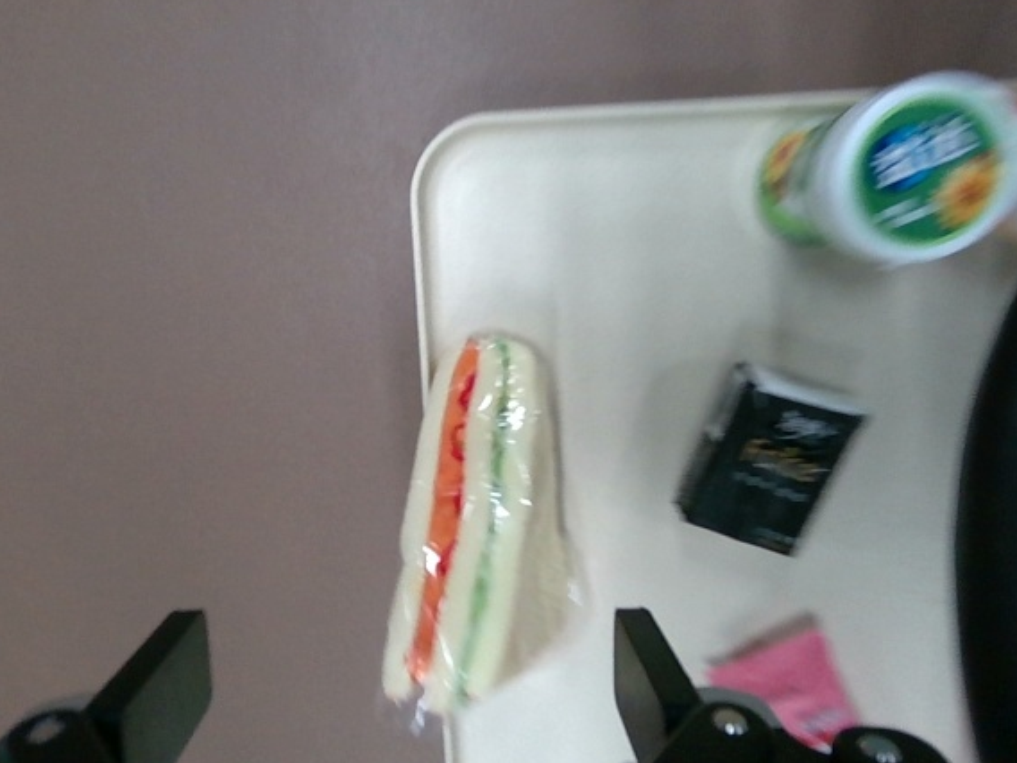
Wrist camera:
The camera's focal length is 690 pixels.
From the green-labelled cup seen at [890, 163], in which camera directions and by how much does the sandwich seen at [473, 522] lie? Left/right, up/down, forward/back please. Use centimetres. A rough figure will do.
left: 13 / down: 12 / forward: 8

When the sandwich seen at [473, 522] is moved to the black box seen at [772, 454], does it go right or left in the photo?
right

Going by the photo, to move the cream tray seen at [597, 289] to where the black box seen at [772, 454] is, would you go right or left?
right

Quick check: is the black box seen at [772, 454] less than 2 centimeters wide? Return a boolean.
false

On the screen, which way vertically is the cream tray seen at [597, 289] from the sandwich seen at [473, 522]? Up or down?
up

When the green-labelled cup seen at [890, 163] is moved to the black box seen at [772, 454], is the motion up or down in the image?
down

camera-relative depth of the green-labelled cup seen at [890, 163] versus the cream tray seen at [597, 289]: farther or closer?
closer

